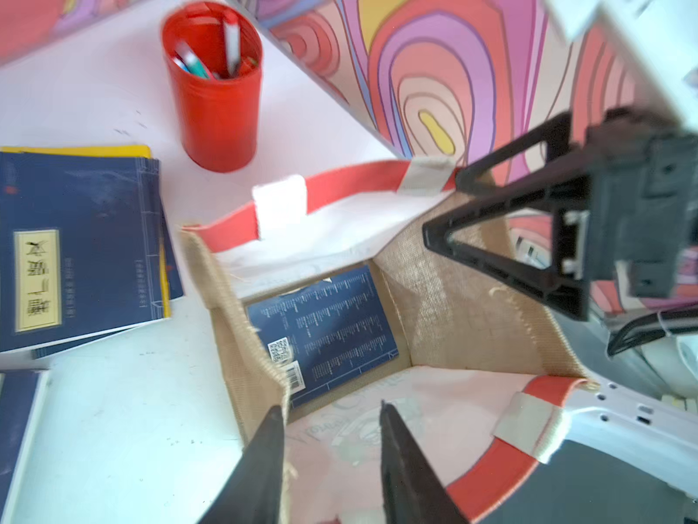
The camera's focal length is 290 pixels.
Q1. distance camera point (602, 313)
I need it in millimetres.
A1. 624 mm.

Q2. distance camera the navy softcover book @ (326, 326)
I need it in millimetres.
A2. 409 mm.

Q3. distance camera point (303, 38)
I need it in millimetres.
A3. 560 mm.

